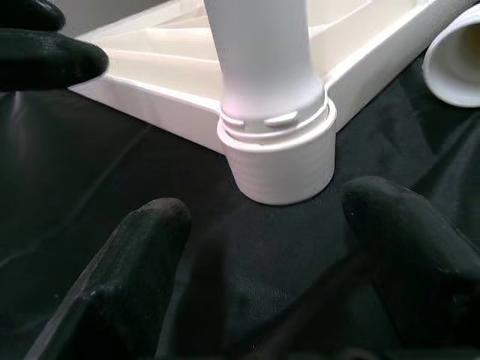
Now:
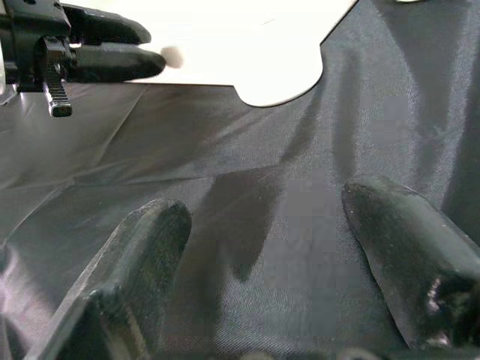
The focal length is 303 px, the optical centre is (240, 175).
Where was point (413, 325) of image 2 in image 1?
on the gripper
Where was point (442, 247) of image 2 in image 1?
on the gripper
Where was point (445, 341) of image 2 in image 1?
on the gripper
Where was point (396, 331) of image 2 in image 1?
on the gripper
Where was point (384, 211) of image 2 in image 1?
on the gripper
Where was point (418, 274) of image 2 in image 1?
on the gripper
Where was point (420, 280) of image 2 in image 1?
on the gripper
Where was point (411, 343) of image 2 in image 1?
on the gripper
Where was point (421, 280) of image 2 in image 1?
on the gripper
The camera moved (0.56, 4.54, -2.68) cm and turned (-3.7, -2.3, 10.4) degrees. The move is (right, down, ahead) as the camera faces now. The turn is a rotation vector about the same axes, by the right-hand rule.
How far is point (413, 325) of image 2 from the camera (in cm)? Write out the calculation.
Same point in image 1: it moves with the camera, so can't triangulate
Estimated depth: about 6.7 cm
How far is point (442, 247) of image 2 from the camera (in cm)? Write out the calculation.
Same point in image 1: it moves with the camera, so can't triangulate
Estimated depth: about 6.0 cm
